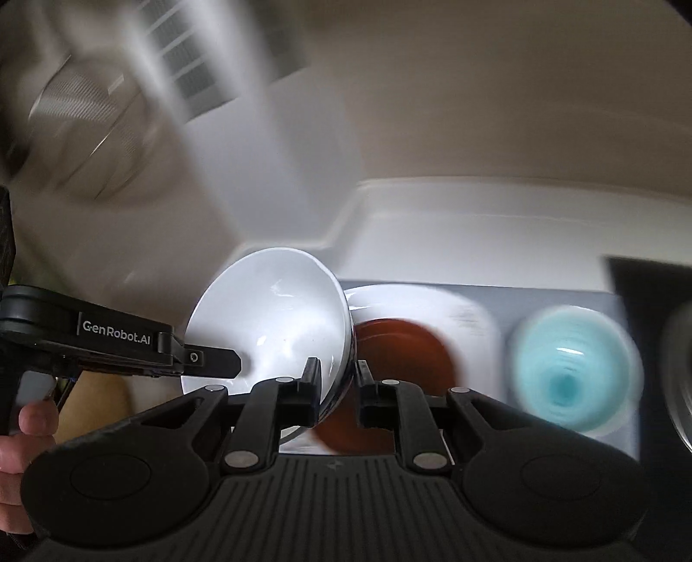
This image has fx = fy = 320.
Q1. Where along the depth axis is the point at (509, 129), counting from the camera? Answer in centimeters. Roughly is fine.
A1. It's 33 cm away.

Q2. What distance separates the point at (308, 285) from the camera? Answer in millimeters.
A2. Estimated at 182 mm.

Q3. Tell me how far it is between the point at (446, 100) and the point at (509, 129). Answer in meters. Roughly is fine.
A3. 0.09 m

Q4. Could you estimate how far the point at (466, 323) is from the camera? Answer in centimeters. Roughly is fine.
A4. Roughly 29 cm from the viewpoint.

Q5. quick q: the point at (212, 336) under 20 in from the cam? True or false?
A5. True.

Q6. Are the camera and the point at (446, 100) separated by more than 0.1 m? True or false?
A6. True.

